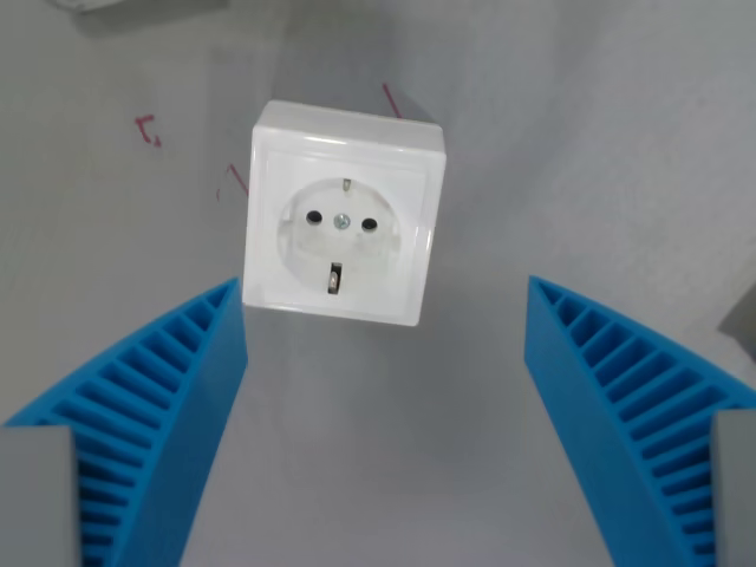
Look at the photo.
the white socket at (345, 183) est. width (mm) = 59
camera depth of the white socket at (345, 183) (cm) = 22.7
